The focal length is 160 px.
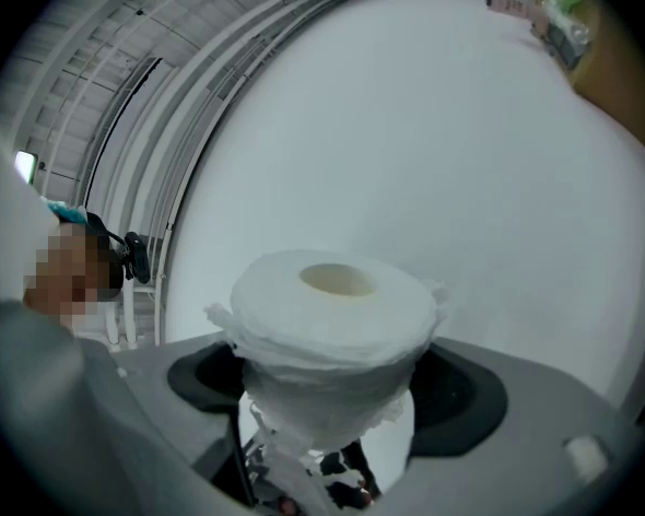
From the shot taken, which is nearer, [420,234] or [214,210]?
[420,234]

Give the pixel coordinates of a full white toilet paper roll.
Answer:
(335, 313)

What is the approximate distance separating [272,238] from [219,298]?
14.53 inches

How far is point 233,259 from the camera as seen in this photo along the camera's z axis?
56.0cm

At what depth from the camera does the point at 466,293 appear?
0.710 ft

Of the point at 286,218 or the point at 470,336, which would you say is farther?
the point at 286,218

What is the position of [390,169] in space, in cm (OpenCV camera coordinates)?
(14.4, -18.6, 30.6)

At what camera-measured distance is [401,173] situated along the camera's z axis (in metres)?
0.294

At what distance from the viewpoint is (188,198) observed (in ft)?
3.633

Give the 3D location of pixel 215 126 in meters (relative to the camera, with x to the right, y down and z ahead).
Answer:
(-1.001, -1.206, 1.125)

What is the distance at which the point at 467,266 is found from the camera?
220 mm

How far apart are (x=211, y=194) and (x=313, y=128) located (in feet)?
2.299

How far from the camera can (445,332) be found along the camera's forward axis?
0.226m

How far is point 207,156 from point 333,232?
1.398 metres

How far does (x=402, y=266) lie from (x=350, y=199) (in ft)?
0.592

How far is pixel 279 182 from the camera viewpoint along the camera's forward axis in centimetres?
48.2

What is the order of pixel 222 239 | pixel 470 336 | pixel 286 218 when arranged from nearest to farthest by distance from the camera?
pixel 470 336 → pixel 286 218 → pixel 222 239

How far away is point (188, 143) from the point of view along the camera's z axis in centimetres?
96.9
